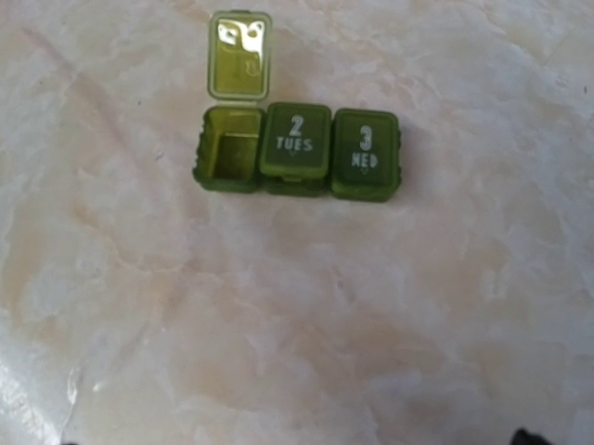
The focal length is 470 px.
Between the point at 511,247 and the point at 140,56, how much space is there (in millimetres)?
220

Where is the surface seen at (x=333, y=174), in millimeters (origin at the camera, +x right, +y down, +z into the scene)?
(17, -20, 194)

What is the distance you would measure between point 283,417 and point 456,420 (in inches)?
2.82

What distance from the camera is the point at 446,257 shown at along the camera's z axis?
20.7cm

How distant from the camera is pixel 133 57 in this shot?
0.831ft

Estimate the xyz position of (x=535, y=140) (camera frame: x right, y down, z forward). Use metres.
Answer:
(0.125, -0.042, 0.226)

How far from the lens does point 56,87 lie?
9.80 inches

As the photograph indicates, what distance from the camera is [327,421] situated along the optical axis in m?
0.185

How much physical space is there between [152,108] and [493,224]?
18.0 centimetres

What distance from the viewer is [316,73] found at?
9.57 inches

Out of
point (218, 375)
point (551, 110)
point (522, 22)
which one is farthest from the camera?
point (522, 22)

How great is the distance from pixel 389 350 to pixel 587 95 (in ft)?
0.595

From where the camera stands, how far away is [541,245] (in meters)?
0.207

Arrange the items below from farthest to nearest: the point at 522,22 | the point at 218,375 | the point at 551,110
the point at 522,22
the point at 551,110
the point at 218,375

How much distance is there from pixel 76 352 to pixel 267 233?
102mm

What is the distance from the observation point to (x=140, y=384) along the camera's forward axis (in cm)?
19.2

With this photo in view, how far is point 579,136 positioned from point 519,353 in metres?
0.121

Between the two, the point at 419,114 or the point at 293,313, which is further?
the point at 419,114

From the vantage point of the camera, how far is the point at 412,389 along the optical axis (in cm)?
18.8

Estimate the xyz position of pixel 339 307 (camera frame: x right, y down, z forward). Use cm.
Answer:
(2.0, 3.6, 20.1)

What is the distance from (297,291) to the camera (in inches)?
8.03

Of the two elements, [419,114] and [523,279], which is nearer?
[523,279]

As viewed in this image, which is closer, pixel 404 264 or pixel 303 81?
pixel 404 264
